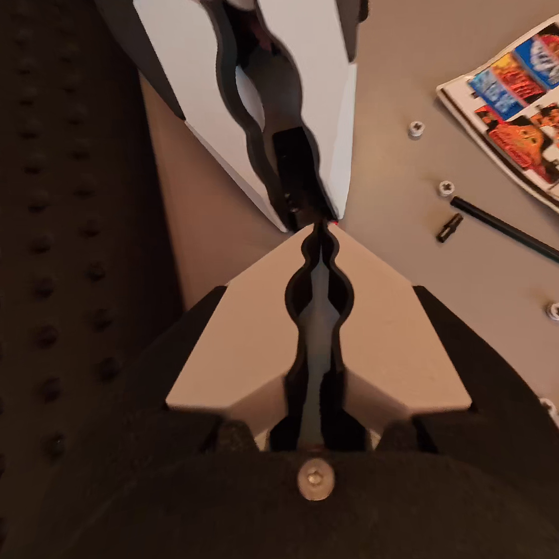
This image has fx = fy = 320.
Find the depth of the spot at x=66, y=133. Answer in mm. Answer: It's about 174 mm away.
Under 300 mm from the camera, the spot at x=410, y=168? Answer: yes
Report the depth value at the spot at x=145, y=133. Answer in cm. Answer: Roughly 18.6 cm from the viewpoint.
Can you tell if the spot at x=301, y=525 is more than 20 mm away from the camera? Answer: yes
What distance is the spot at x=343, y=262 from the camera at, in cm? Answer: Its depth is about 10.3 cm.
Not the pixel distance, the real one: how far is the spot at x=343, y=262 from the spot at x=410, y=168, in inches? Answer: ~3.6 in
